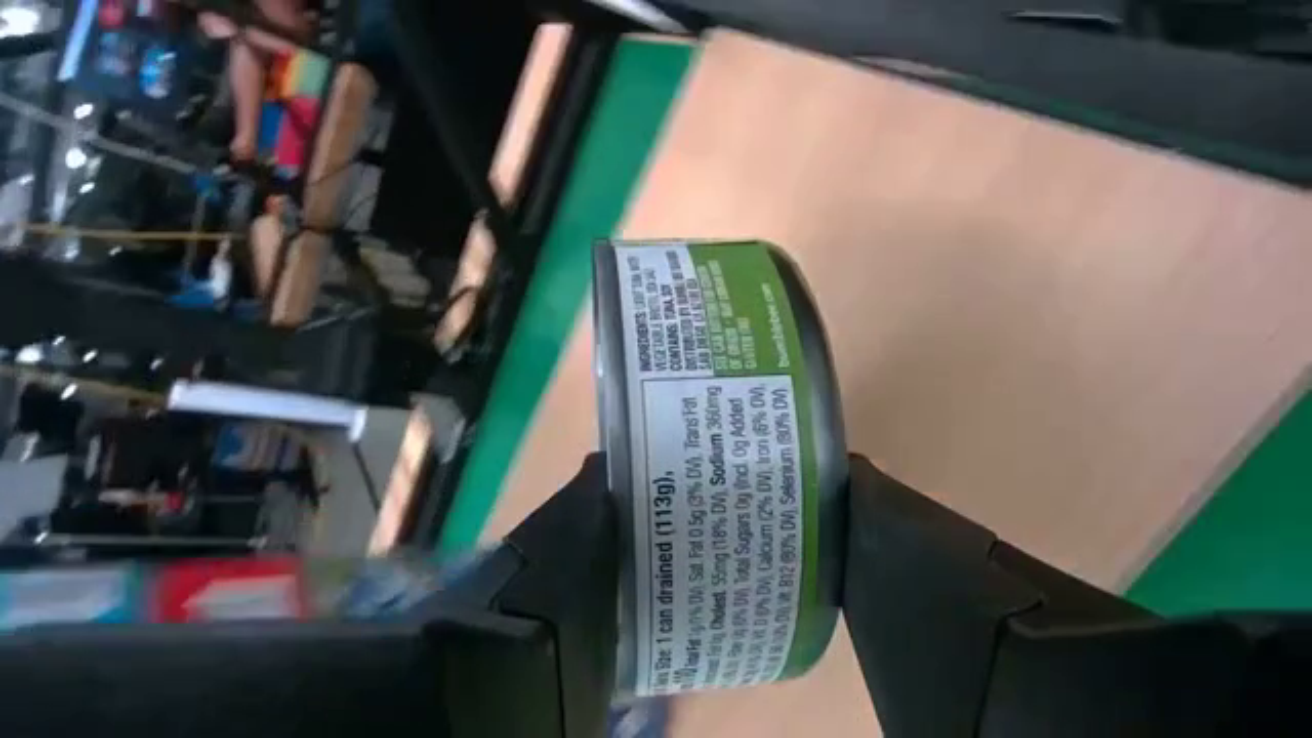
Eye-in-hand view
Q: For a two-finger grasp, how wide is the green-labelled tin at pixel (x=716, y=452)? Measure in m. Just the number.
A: 0.033
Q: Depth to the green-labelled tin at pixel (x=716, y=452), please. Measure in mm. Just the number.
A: 91
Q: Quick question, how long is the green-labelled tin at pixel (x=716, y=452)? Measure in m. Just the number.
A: 0.070
